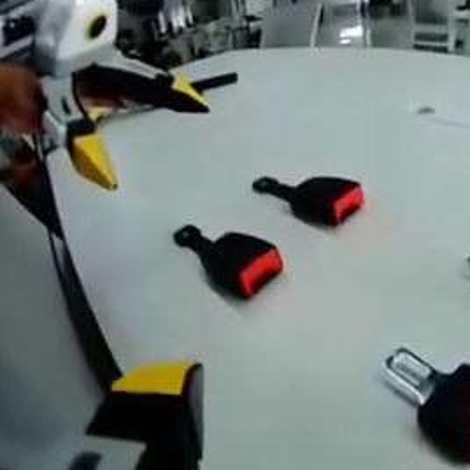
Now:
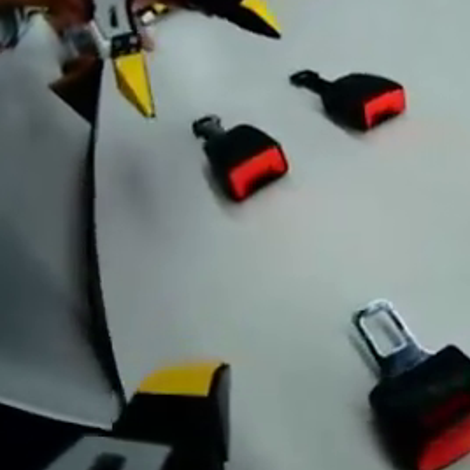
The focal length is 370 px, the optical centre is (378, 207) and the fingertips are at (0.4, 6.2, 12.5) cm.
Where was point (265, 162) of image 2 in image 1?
[265, 263]
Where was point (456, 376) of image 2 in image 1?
out of view
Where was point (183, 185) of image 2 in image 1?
[185, 291]
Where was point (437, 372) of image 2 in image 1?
[461, 381]
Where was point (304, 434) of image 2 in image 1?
[369, 457]
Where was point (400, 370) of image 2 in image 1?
[432, 390]
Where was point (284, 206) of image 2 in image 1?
[287, 296]
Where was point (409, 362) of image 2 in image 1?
[437, 383]
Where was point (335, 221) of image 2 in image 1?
[336, 301]
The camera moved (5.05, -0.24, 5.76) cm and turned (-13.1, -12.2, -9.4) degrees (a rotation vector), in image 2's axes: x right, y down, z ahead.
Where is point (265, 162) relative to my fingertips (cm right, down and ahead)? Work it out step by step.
Match in image 1: (265, 263)
Lens distortion: small
Without the rotation = (265, 263) rotated by (13.1, 12.2, 9.4) degrees = (347, 165)
Shift in x = 347 - 265 = 82 px
Pixels from centre = 347 - 378 = -31 px
Depth = (focal length * move right - pixels from centre * move ahead) / shift = (370 * 5.05 - (-31) * 5.76) / 82 = (1868.5 - (-178.56)) / 82 = 2047.06 / 82 = 25.0 cm
Right of the camera ~ -7.9 cm
Down from the camera ~ -3.2 cm
Offset = (right, down, depth) - fingertips = (-7.9, -3.2, 25.0) - (0.4, 6.2, 12.5) = (-8.3, -9.4, 12.5) cm
Between the fingers? no
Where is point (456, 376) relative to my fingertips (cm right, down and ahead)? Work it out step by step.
Match in image 1: out of view, so can't triangulate
Estimated depth ~ 13.5 cm
Right of the camera ~ 3.1 cm
Down from the camera ~ 6.8 cm
Offset = (right, down, depth) - fingertips = (3.1, 6.8, 13.5) - (0.4, 6.2, 12.5) = (2.7, 0.6, 1.0) cm
Between the fingers? maybe
